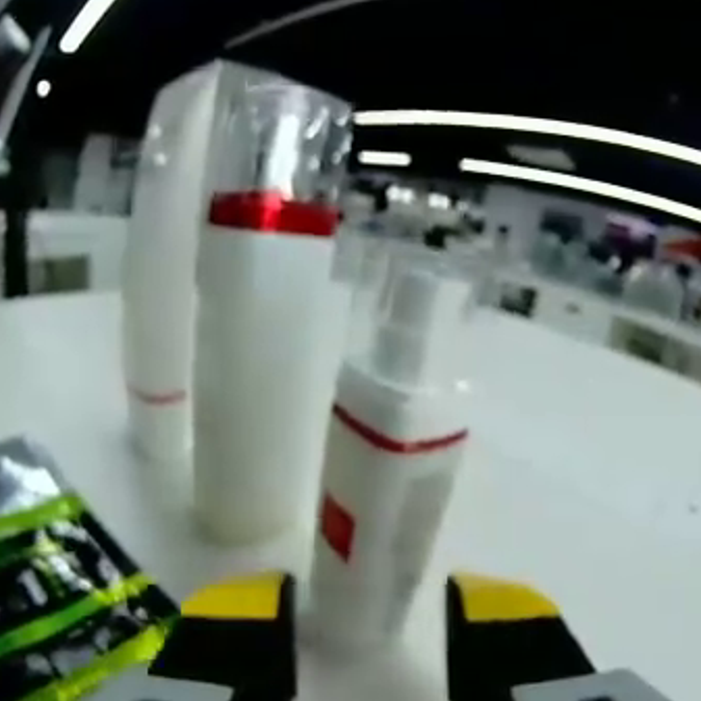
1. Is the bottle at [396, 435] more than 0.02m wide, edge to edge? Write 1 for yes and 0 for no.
1
